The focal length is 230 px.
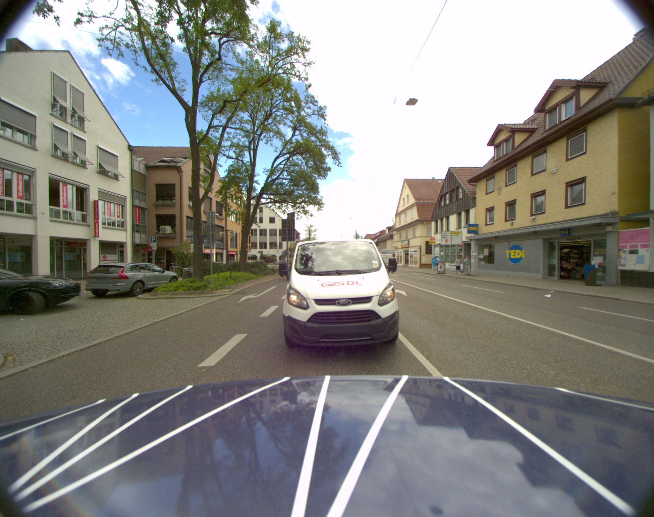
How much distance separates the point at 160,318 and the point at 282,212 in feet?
59.3

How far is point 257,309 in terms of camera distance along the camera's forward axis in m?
8.09

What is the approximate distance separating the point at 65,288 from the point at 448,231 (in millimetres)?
29539

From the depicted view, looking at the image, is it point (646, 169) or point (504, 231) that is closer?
point (646, 169)

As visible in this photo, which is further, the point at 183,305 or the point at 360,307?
the point at 183,305

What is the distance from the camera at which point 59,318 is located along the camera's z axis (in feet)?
24.8

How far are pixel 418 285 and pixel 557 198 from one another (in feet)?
33.1

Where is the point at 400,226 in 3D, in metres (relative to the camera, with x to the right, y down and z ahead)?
(13.23, -6.21, 41.86)

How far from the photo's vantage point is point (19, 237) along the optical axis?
1434cm

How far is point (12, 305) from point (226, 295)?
20.8ft

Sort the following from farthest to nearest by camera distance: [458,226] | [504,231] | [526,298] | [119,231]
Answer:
[458,226]
[119,231]
[504,231]
[526,298]

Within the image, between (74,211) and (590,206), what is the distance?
105 ft

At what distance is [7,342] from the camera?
525 cm

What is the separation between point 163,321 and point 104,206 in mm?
18744

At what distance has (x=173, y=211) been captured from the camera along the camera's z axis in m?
24.3

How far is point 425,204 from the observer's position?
3469 cm

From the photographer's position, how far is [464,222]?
23.2 m

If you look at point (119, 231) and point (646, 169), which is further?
point (119, 231)

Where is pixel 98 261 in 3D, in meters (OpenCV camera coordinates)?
(-17.80, 0.02, 17.77)

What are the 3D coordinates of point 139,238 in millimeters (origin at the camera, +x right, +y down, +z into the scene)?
(-19113, -2270, 23215)

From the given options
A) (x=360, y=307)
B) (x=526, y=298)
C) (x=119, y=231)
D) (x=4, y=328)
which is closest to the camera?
(x=360, y=307)

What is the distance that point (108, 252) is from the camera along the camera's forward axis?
21.3 meters

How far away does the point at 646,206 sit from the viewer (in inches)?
429
